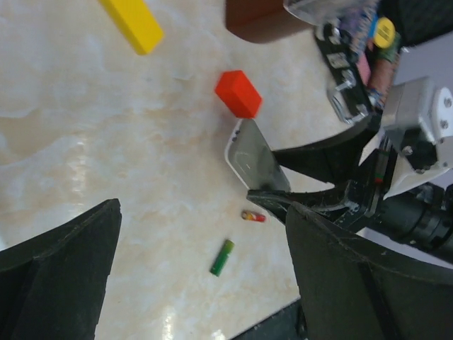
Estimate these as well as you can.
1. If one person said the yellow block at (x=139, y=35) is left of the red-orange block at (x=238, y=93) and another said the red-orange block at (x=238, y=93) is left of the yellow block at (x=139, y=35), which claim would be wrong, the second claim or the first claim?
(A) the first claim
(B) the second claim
B
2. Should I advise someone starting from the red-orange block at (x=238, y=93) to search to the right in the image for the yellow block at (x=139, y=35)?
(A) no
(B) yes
A
